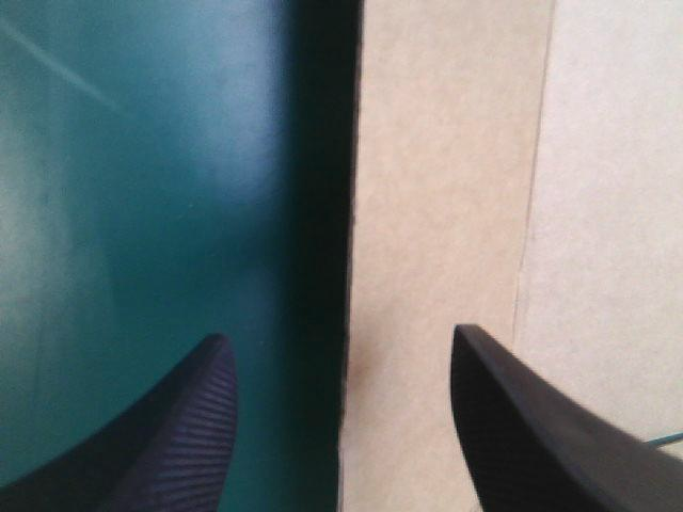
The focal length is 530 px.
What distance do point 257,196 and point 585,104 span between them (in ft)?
0.411

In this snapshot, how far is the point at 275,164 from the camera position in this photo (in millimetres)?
170

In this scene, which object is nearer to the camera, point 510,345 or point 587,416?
point 587,416

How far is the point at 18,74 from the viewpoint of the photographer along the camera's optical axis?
0.146 meters

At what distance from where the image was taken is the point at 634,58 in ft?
0.648

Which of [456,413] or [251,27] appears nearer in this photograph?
[456,413]

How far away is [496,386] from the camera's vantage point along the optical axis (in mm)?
90

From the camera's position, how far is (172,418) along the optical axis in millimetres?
82

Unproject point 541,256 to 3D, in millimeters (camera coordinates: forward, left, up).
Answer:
(208, -80, -11)

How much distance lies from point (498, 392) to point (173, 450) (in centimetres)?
5.3

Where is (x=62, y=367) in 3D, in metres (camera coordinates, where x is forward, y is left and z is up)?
(0.167, 0.086, -0.043)

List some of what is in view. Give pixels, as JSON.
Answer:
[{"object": "box", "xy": [447, 159]}]

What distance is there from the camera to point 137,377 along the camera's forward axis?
17.4 centimetres

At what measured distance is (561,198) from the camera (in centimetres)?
20.4

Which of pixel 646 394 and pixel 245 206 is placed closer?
pixel 245 206

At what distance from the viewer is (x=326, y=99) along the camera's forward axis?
17.0 centimetres

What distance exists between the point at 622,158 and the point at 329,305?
0.128m

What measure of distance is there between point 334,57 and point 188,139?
2.07 inches
